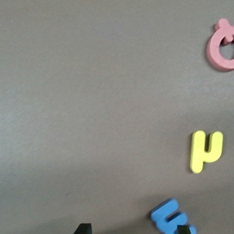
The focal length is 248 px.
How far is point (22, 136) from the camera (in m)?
0.197
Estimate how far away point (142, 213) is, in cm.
20.8
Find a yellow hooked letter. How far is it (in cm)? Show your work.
Pixel: (206, 150)
Opposite edges: (191, 151), (220, 153)
Size in pixels = √((220 - 191)² + (153 - 151)²) = 29 px
Real size ≈ 2.4 cm
Distance = focal length × real size / size in pixels = 248 × 2.4 / 29 = 20.5 cm
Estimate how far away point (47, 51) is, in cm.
19.2
